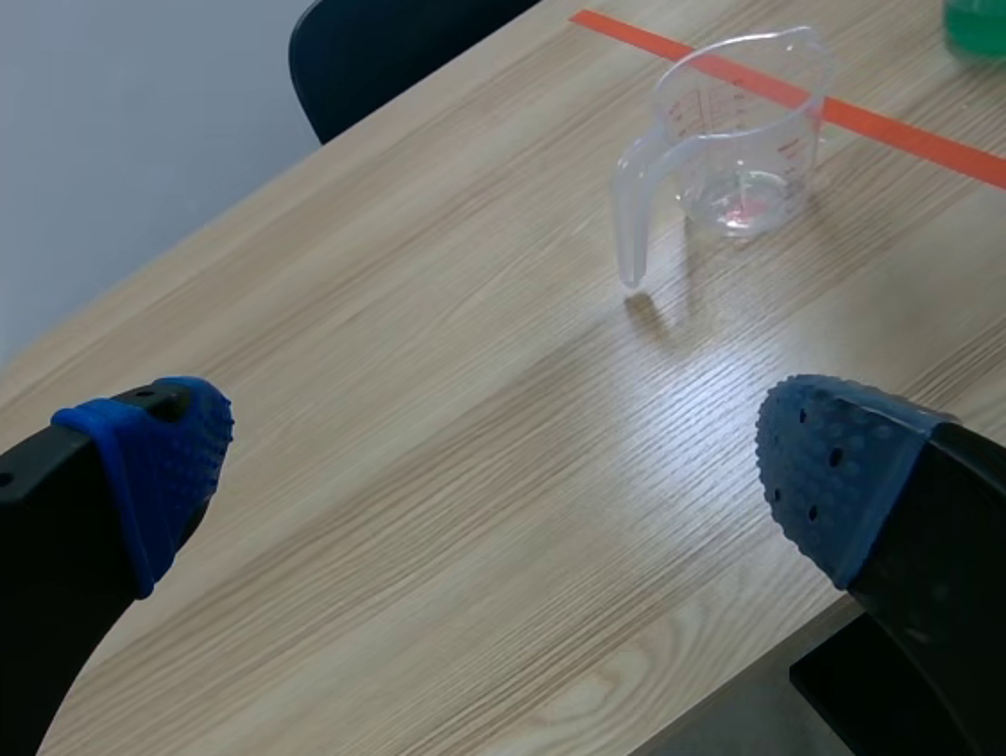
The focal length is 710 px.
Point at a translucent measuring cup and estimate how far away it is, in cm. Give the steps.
Position in the image: (738, 181)
Opposite edges: (681, 62), (753, 233)
Size in pixels = √((753 - 681)² + (233 - 62)²) = 186 px
Actual size ≈ 11.0 cm
Depth = focal length × actual size / size in pixels = 710 × 11.0 / 186 = 42.0 cm
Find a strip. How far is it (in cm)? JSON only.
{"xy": [953, 154], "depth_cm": 39.9}
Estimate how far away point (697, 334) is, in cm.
39.2
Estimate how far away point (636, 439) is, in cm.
36.7
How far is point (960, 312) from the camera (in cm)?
34.0
